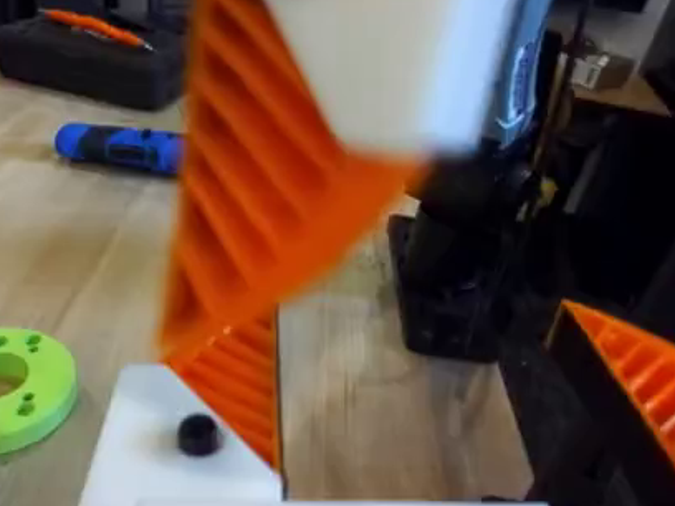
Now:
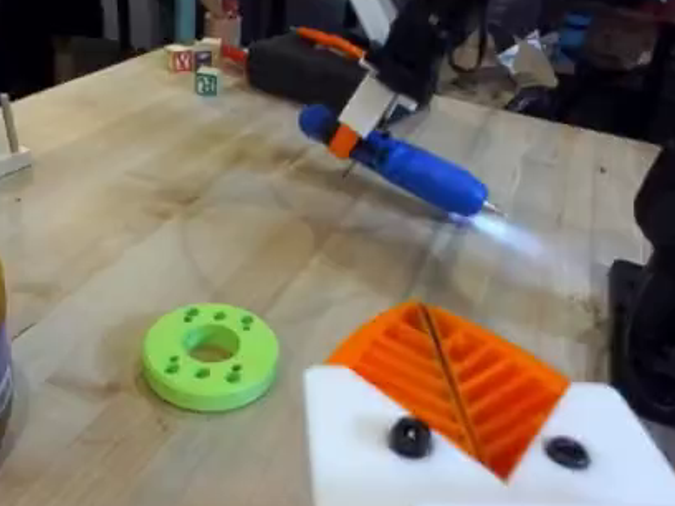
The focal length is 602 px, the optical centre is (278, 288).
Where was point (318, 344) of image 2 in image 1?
[120, 352]
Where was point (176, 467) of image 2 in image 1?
out of view
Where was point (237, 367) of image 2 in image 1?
[29, 396]
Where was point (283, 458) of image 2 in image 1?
hidden
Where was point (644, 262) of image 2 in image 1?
[413, 213]
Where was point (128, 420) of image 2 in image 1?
out of view
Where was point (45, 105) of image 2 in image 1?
out of view
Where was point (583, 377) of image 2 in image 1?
[378, 330]
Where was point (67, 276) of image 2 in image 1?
out of view
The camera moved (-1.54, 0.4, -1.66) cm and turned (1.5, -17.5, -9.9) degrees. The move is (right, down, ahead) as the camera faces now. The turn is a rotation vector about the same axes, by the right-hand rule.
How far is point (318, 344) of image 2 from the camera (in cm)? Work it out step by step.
Same point in image 1: (120, 352)
Lens distortion: small
Corrected for the turn = (120, 352) rotated by (-1.5, 17.5, 9.9) degrees = (297, 354)
Disparity in x = 297 − 318 = -21 px
Pixels from centre = 297 − 278 = 19 px
Depth = (focal length × move right − pixels from centre × move ahead) / disparity = (602 × (-1.54) − 19 × (-1.66)) / (-21) = (-927.08 − (-31.54)) / (-21) = -895.54 / (-21) = 42.6 cm
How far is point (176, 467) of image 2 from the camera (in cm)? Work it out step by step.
Same point in image 1: out of view, so can't triangulate
Depth ≈ 33.4 cm
